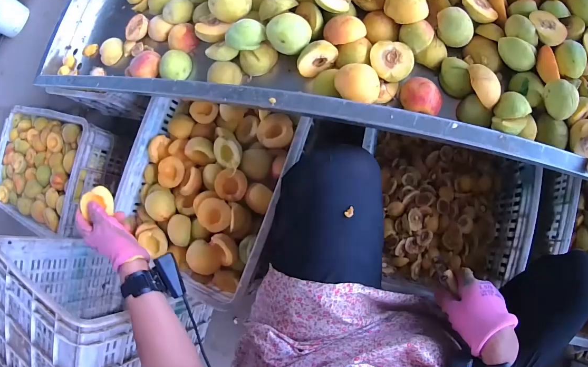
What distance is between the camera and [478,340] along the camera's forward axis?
0.325 metres

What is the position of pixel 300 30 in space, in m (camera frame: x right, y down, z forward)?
(0.014, -0.209, 0.411)

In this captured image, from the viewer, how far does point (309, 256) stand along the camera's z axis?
408 mm

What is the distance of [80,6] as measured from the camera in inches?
23.04

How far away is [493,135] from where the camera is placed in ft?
1.154

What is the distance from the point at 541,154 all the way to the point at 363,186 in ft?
0.842

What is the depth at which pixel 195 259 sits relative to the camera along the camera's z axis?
61.2cm

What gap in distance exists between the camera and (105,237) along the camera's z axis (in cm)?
43.1

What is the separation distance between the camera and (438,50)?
404mm

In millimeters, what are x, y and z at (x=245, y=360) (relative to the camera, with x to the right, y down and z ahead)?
(-71, 296, 480)

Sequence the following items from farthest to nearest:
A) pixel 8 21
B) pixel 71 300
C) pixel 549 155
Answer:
pixel 8 21 > pixel 71 300 > pixel 549 155

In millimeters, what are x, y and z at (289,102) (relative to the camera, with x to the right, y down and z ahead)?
(-4, -104, 410)

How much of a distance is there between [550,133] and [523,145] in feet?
0.273

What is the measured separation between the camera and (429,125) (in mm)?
371

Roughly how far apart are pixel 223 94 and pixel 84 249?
60.0 cm

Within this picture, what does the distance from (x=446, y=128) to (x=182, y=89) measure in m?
0.368

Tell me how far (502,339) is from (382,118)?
32.4 cm

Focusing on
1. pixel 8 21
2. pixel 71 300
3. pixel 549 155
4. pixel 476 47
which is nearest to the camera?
pixel 549 155

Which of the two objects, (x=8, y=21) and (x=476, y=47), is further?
(x=8, y=21)

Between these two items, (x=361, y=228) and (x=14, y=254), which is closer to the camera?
(x=361, y=228)

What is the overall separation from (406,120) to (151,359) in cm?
45.1

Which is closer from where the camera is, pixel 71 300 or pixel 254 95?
pixel 254 95

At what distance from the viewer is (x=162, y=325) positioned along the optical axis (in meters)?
0.385
